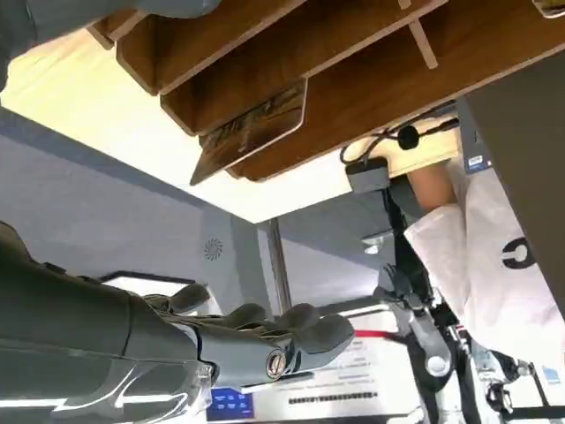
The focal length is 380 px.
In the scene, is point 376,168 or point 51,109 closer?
point 51,109

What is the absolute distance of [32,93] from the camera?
28.7 cm

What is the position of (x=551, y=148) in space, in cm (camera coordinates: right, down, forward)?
(18.0, -4.2, 27.0)

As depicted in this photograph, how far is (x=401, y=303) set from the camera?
1856 millimetres

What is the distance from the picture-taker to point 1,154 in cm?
152.2

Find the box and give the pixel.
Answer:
[372,71]

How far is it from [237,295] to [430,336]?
926mm

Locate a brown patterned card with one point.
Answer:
(252, 132)

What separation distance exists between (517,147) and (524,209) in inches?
2.01

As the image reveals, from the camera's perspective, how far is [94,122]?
1.097 ft

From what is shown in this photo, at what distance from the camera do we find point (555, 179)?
25.9 cm

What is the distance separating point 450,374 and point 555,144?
1.714 metres

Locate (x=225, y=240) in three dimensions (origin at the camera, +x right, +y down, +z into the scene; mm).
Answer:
(-230, 114, 1514)

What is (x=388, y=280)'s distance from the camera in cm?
198.9

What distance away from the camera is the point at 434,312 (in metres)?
1.875

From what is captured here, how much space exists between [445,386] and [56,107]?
184.2cm

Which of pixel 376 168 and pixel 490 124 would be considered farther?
pixel 376 168

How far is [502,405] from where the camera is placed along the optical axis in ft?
13.115
